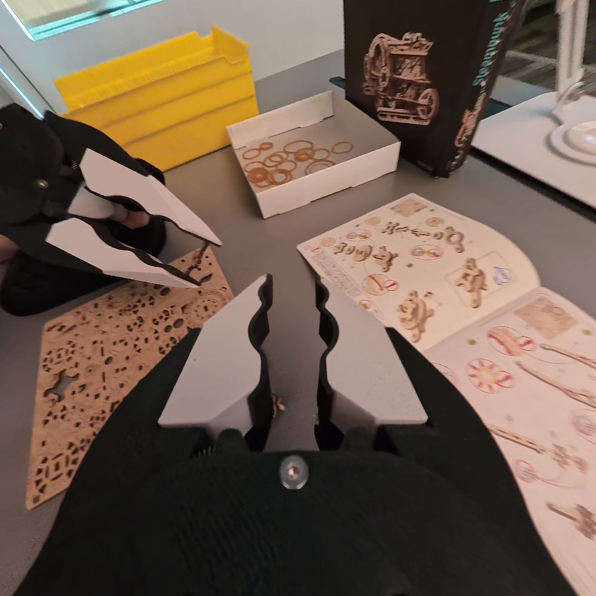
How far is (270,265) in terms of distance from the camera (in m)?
0.250

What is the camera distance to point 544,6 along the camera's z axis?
2273 mm

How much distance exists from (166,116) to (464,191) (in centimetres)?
38.3

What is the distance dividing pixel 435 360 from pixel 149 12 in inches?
112.53

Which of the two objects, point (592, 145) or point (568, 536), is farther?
point (592, 145)

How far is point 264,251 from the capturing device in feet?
0.859

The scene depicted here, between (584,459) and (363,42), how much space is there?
16.03 inches

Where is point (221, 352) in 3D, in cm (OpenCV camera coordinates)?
(-2.6, 1.8, 8.4)

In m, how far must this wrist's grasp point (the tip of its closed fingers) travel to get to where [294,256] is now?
0.102

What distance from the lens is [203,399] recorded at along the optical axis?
0.069m

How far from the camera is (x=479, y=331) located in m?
0.179

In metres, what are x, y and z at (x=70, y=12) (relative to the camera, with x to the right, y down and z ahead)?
(-1.519, -1.907, 1.671)

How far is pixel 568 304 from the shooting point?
179mm

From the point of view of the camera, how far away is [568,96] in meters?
0.281

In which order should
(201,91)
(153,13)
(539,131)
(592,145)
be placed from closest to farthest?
(592,145) → (539,131) → (201,91) → (153,13)

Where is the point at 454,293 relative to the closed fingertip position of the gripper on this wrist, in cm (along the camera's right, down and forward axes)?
(11.8, 1.0, 3.2)

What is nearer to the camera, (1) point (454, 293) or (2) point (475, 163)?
(1) point (454, 293)

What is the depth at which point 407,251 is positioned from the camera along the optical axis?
0.214m

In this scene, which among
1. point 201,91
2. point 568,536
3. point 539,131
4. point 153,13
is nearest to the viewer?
point 568,536

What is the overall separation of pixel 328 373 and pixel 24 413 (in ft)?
0.905

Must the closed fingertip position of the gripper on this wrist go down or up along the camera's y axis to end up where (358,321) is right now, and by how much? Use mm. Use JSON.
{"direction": "down", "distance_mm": 22}

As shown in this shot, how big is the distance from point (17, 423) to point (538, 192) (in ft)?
1.662

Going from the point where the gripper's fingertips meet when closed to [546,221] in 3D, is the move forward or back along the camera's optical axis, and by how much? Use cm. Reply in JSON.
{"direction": "forward", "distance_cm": 7.1}

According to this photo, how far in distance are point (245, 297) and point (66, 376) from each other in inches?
8.60

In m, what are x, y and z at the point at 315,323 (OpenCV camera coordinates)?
(0.015, 0.021, 0.207)

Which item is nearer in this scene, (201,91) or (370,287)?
(370,287)

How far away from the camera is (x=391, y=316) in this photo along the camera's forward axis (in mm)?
183
